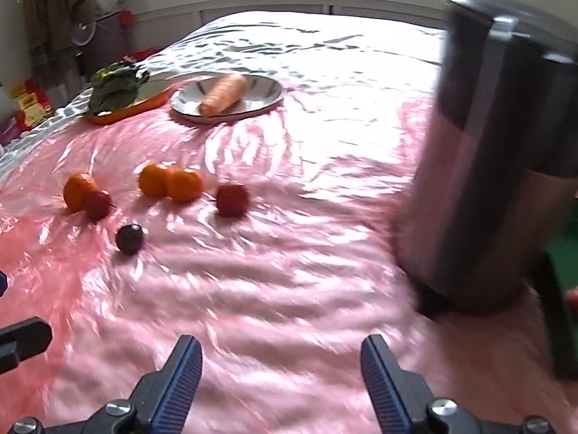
The width of the dark fruit near column 233, row 198 is 3.2 cm.
